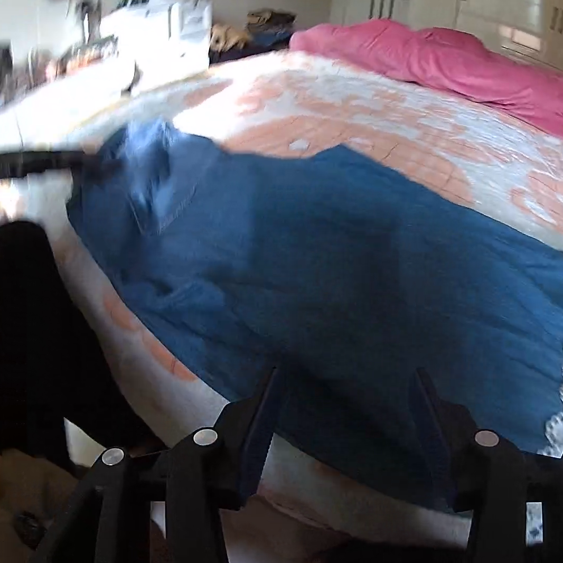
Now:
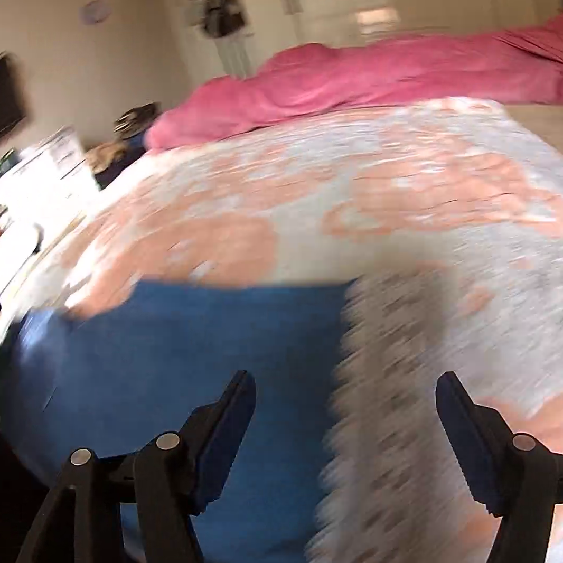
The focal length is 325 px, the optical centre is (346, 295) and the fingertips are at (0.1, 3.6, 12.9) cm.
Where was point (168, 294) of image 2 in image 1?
[375, 175]
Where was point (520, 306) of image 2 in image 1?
out of view
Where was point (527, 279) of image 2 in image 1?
out of view
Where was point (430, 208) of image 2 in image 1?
out of view
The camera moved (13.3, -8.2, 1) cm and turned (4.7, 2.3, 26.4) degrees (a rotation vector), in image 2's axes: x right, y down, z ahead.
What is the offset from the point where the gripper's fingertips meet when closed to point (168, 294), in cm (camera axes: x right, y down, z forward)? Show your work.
Match in image 1: (375, 175)
Lens distortion: too large to triangulate
Depth by eye ≈ 26.9 cm
Right of the camera ≈ -16.5 cm
Down from the camera ≈ 0.0 cm
From the fingertips = (right, down, depth) - fingertips = (-16.5, 0.0, 26.9) - (0.1, 3.6, 12.9) = (-16.6, -3.6, 14.0) cm
Between the fingers? no
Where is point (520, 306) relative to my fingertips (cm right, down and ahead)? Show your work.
Match in image 1: out of view, so can't triangulate
Depth by eye ≈ 19.3 cm
Right of the camera ≈ 11.5 cm
Down from the camera ≈ 0.7 cm
From the fingertips = (right, down, depth) - fingertips = (11.5, 0.7, 19.3) - (0.1, 3.6, 12.9) = (11.4, -2.9, 6.4) cm
Between the fingers? no
